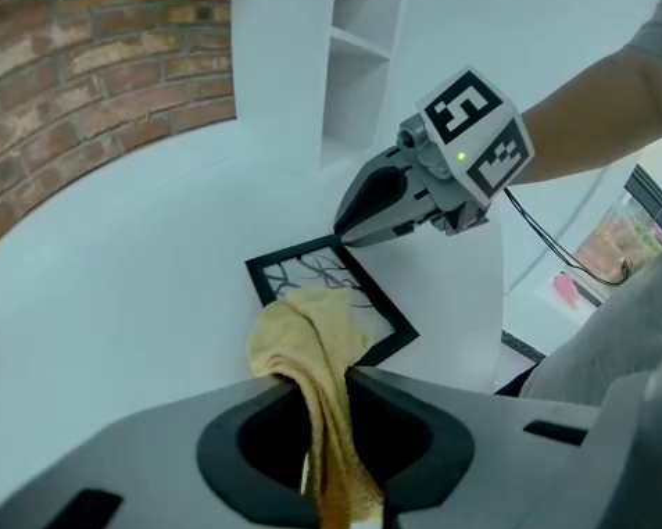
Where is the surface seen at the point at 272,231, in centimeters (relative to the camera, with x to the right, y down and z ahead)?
(-7.4, -4.3, 25.9)

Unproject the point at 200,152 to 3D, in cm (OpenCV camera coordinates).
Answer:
(-27.0, -23.6, 36.1)

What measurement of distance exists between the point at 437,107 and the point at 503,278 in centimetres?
25.3

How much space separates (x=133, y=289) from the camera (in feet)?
0.573

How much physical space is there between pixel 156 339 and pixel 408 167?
0.285 metres

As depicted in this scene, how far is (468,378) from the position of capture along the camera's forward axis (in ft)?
0.514

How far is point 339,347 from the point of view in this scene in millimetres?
101

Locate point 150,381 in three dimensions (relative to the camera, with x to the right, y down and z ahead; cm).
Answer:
(-14.5, 9.4, 12.2)

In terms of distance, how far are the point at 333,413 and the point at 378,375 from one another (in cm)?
2.8

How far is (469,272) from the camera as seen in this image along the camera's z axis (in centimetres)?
25.3

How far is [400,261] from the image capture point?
248mm

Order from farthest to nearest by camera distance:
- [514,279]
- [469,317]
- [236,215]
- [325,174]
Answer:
[514,279] → [325,174] → [236,215] → [469,317]

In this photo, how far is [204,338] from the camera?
156 mm

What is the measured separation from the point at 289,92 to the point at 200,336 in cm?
39.2

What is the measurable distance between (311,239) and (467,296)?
0.661ft

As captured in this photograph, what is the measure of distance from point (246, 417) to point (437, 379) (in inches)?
6.41

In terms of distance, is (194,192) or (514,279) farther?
(514,279)

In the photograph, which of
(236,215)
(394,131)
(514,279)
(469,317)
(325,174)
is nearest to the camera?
(469,317)

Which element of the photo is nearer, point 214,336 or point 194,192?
point 214,336

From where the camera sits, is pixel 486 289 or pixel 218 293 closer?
pixel 218 293

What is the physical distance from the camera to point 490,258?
0.929ft

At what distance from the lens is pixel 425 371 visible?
159 millimetres

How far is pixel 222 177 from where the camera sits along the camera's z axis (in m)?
0.359
